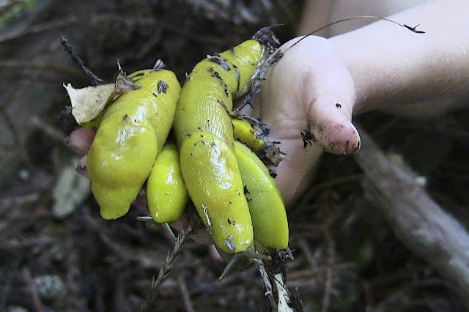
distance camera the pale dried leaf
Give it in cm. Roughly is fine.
33 cm
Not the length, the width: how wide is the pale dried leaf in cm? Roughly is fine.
2 cm
